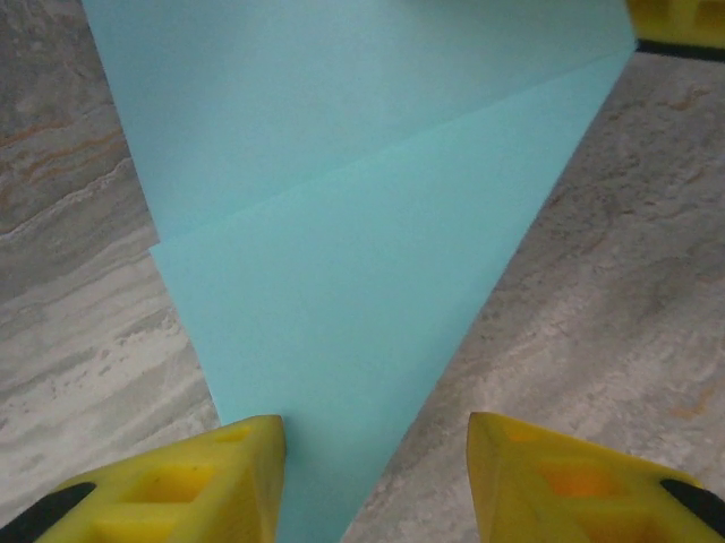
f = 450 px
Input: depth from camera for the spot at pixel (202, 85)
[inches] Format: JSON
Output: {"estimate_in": 4.3}
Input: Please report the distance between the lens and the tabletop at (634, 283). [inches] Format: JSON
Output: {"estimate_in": 4.9}
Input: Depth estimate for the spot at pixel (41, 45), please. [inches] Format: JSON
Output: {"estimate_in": 4.3}
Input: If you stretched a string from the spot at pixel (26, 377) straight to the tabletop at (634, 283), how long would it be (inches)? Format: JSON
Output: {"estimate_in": 6.5}
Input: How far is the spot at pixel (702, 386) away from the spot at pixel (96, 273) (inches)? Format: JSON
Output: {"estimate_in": 6.7}
